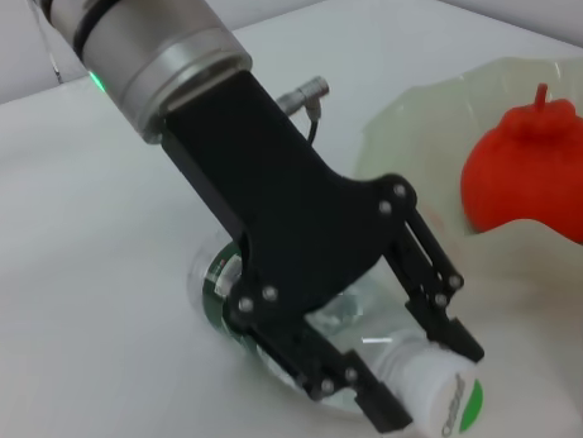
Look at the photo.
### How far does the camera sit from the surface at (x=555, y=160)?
16.7 in

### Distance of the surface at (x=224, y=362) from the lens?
16.2 in

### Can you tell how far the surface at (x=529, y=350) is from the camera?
14.9 in

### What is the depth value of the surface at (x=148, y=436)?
14.8 in

